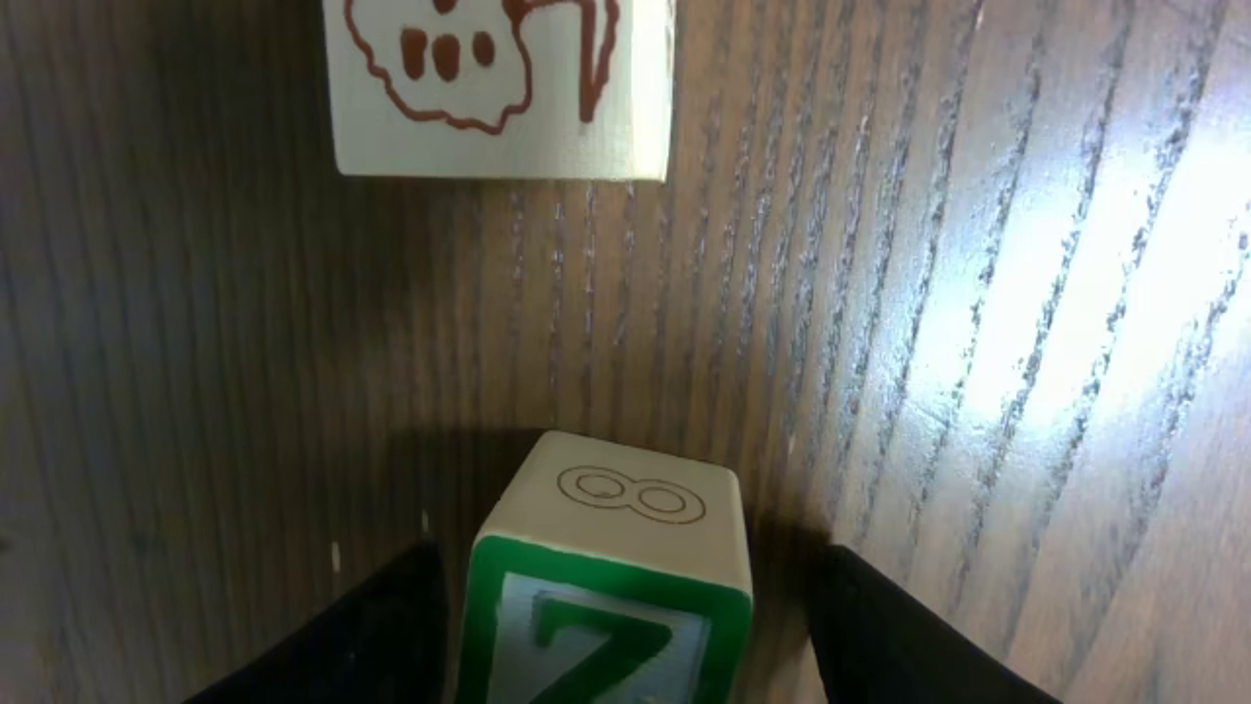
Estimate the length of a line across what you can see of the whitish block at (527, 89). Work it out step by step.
Actual span ~ 3.1 cm
Edge pixels: (331, 89), (671, 89)
Span in pixels = 671 - 331 = 340 px
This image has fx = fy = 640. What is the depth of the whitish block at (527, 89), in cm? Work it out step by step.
Depth = focal length * actual span / span in pixels = 640 * 3.1 / 340 = 5.8 cm
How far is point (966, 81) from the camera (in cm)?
7.8
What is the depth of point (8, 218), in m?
0.097
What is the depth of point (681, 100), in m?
0.082
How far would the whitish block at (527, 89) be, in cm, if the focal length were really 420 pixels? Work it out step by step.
Depth = focal length * actual span / span in pixels = 420 * 3.1 / 340 = 3.8 cm
